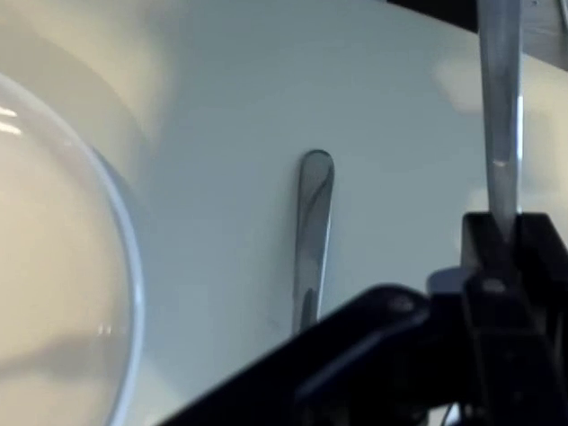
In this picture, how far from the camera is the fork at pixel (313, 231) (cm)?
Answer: 25.6cm
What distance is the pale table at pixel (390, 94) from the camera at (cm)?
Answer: 26.4cm
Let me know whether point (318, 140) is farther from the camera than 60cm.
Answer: no
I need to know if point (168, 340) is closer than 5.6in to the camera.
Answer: no
